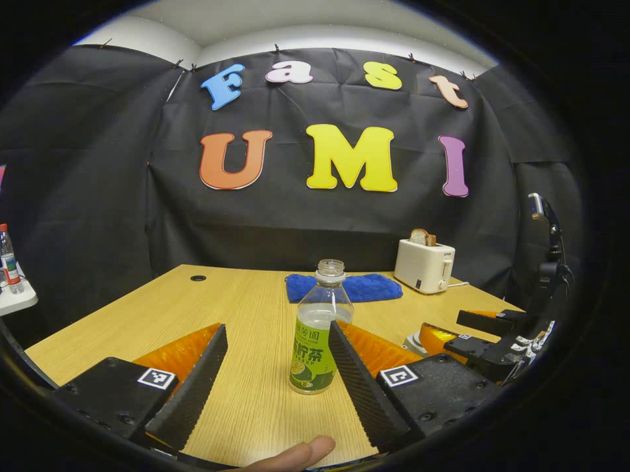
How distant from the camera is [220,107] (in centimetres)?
61.0

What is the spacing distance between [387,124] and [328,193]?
0.405 m

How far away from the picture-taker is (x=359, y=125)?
2.086 ft

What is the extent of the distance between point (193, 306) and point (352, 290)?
1.223 feet

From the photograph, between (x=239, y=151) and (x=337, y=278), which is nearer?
(x=337, y=278)

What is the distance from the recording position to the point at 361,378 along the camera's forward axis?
0.252 ft

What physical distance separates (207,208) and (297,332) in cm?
60.3

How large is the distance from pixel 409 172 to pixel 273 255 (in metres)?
0.593

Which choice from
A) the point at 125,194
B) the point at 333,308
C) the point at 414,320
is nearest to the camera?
the point at 333,308

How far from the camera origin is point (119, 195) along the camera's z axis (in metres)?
0.455

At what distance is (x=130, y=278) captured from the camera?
0.505 meters

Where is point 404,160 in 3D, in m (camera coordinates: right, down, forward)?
(0.340, -0.305, 0.666)

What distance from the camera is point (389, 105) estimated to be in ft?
2.104

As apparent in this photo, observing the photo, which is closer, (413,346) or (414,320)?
(413,346)

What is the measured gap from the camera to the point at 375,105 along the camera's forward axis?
2.088 ft

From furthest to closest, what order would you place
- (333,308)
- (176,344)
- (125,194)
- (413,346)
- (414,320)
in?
(125,194) → (414,320) → (413,346) → (333,308) → (176,344)

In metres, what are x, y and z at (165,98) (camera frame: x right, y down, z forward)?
(-0.620, -0.728, 0.539)

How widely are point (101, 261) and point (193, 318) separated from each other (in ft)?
1.559

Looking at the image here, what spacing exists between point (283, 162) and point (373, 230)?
0.385 m

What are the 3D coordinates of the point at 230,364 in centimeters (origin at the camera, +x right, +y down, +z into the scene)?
(-10.4, 20.0, 21.4)

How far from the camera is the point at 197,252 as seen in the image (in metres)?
0.650

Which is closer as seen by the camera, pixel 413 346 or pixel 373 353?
pixel 373 353

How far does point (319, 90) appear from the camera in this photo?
2.007ft
